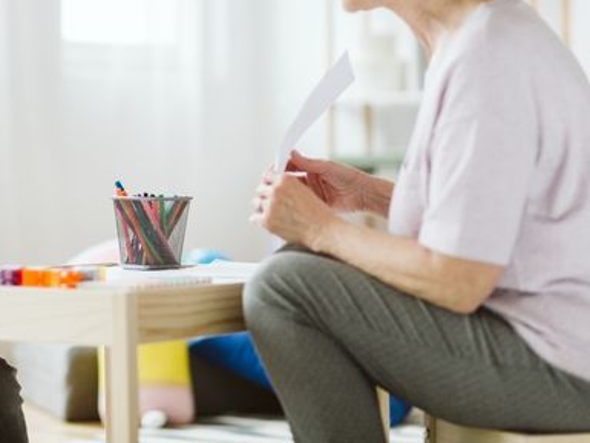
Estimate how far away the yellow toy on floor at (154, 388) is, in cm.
474.6
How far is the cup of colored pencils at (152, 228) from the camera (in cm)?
350.5
